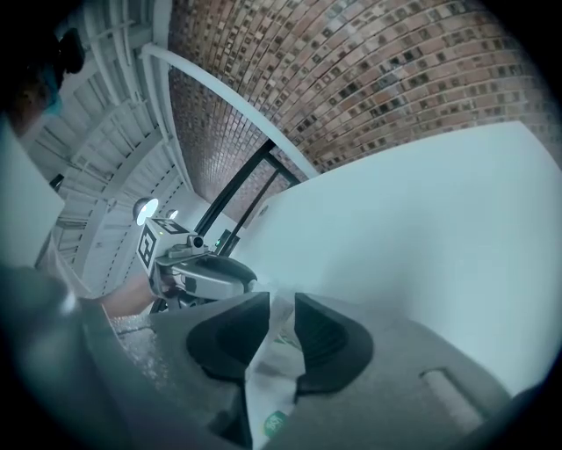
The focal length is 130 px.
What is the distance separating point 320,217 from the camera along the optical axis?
0.825ft

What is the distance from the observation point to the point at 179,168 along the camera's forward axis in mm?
2756

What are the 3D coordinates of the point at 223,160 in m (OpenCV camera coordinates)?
(-0.883, -0.977, 1.771)

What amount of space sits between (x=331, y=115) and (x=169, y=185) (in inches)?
180.47

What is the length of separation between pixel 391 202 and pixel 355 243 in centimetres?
7.5

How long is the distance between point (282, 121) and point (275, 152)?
0.342 meters

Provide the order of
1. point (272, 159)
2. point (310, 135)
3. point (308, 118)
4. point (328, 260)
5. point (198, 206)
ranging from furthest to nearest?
1. point (198, 206)
2. point (272, 159)
3. point (310, 135)
4. point (308, 118)
5. point (328, 260)

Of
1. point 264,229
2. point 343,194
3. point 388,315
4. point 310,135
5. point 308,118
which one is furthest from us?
point 310,135

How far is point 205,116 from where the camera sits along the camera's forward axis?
1095 mm

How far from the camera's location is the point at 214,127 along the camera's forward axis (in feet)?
3.987

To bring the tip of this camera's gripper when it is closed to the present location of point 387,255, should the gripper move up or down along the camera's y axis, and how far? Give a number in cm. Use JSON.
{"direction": "up", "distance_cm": 2.2}

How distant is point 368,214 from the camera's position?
0.556ft

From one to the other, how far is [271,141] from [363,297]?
125.1cm

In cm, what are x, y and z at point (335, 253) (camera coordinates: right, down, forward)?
(7.4, 3.8, 17.7)

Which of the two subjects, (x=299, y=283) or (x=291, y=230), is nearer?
(x=299, y=283)

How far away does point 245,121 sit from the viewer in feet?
3.293

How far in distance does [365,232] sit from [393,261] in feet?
0.180

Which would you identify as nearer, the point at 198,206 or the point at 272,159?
the point at 272,159

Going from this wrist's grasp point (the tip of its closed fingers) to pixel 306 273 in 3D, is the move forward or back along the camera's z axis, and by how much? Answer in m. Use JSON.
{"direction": "forward", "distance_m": 0.089}

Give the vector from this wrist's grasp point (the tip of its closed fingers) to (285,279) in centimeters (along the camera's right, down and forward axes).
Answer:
(1.2, 3.9, 11.6)

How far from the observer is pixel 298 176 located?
1.349 m

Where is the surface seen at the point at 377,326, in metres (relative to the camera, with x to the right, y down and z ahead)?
(0.085, 0.091, 0.088)

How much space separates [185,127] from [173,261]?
227.0 centimetres

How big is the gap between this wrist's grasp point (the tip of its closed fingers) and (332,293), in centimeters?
8.2

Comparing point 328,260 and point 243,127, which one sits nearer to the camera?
point 328,260

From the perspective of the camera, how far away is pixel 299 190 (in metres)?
0.401

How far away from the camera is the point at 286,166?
1296mm
